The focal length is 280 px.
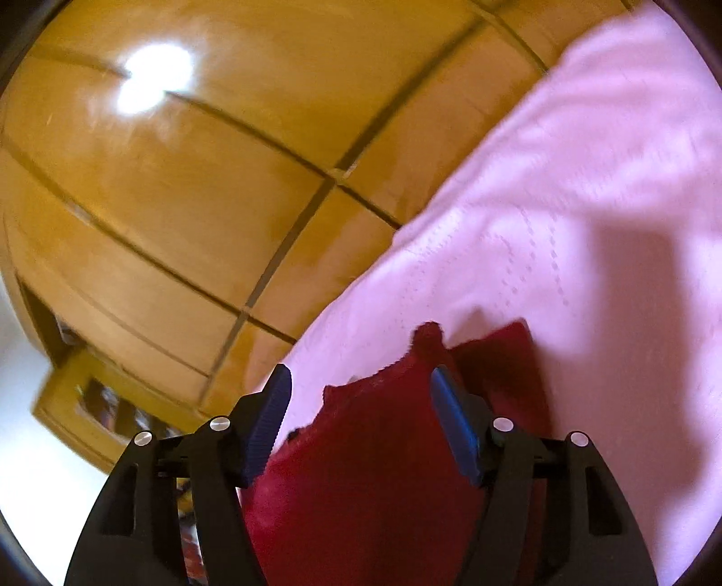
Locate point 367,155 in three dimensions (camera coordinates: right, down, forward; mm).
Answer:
(13, -214, 374)

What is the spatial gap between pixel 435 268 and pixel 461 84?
0.28 metres

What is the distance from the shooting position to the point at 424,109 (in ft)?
1.04

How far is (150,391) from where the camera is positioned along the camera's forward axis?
152.0cm

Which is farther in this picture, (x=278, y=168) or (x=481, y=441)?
(x=278, y=168)

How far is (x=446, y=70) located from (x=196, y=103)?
1.262 feet

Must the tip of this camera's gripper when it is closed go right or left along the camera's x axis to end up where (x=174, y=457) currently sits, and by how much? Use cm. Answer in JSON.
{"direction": "left", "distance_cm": 5.8}

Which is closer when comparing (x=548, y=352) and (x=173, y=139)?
(x=548, y=352)

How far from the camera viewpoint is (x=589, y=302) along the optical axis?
116 mm

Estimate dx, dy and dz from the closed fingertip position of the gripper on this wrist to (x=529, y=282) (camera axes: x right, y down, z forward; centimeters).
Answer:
(11.6, -4.8, 3.4)

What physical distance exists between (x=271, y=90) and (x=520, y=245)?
1.256ft

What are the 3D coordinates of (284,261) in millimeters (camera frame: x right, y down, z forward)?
(-142, -73, 511)

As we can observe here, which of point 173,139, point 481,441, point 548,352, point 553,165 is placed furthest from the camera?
point 173,139

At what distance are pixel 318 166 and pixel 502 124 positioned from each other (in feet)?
0.92

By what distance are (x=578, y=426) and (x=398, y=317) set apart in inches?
8.34

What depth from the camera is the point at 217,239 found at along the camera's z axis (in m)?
0.48

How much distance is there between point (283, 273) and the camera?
20.87 inches

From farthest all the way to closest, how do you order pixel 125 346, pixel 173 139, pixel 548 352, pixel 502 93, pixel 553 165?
pixel 125 346 > pixel 173 139 > pixel 502 93 > pixel 553 165 > pixel 548 352

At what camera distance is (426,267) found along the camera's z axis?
290 millimetres

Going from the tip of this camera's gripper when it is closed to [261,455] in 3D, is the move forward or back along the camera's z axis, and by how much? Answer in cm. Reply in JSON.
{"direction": "back", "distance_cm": 5.4}

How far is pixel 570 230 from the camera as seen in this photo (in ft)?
0.48

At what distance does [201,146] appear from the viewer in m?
0.36

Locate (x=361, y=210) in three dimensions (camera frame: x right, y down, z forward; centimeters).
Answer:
(0.4, -14.5, 43.6)

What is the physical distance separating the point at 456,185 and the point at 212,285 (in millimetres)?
524

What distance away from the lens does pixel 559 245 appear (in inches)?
5.93

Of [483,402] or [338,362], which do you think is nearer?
[483,402]

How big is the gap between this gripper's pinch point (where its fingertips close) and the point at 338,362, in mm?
231
